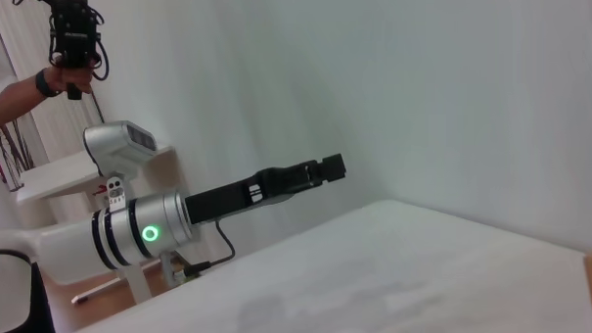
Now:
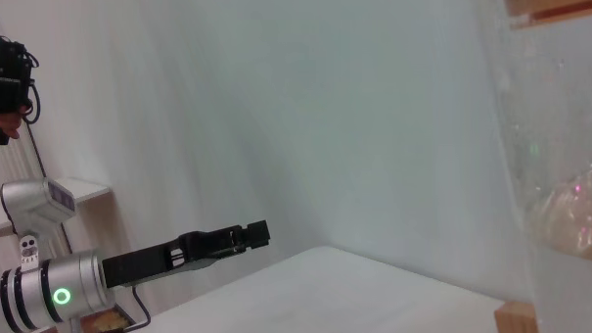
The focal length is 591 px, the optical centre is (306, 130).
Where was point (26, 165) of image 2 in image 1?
[90, 124]
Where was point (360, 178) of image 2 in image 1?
[429, 130]
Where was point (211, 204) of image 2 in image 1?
[273, 159]
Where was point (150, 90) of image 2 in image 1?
[211, 47]
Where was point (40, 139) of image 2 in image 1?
[102, 100]
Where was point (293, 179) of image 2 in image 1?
[357, 133]
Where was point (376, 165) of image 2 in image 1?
[446, 115]
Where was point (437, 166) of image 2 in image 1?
[514, 115]
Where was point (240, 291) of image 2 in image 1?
[307, 240]
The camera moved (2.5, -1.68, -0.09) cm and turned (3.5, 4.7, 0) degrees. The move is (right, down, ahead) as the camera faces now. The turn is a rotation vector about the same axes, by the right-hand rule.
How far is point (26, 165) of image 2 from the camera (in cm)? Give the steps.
Same point in image 1: (90, 124)
Lens distortion: small
With the camera's turn undone = (90, 124) rotated by (-3.5, -4.7, 0) degrees = (33, 161)
Disparity in x = 33 − 26 = 7 px, too small to triangulate
Estimated depth ≈ 314.1 cm
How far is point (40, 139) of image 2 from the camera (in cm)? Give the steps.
Same point in image 1: (102, 100)
Lens distortion: small
With the camera's turn undone = (102, 100) rotated by (-3.5, -4.7, 0) degrees = (46, 136)
Disparity in x = 46 − 40 = 6 px, too small to triangulate
Estimated depth ≈ 277.3 cm
